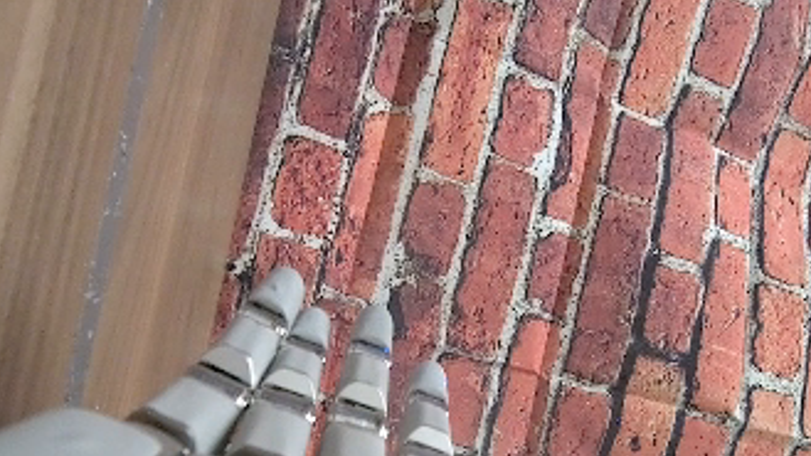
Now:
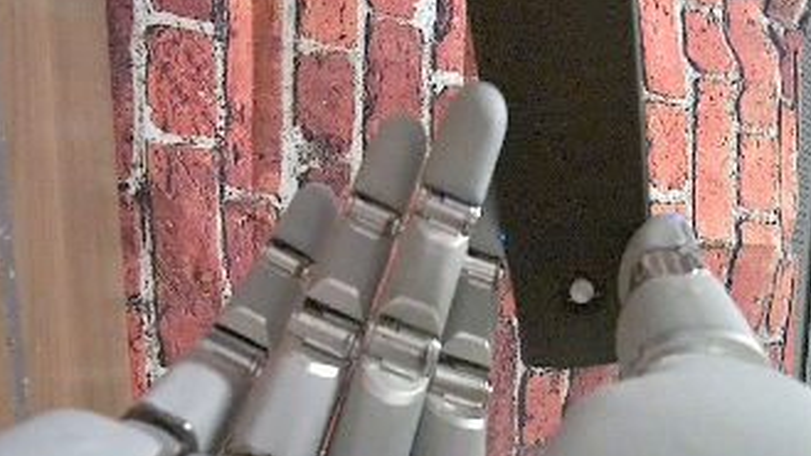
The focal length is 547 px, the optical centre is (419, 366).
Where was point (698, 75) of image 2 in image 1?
out of view
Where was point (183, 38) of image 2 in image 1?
[317, 150]
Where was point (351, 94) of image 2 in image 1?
[457, 224]
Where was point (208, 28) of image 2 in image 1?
[340, 145]
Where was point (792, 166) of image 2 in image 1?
out of view
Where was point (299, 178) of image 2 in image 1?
[392, 290]
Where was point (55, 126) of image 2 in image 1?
[177, 207]
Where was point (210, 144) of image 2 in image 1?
[318, 244]
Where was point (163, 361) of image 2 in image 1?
hidden
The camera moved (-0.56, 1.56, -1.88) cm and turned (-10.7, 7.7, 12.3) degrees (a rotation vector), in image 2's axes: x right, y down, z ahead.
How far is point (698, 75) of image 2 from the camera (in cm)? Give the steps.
In image 1: out of view, so can't triangulate
Depth by eye ≈ 67.0 cm
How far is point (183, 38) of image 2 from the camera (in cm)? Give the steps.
In image 1: (317, 150)
Lens distortion: small, but non-square pixels can throw off triangulation
Depth by eye ≈ 48.7 cm
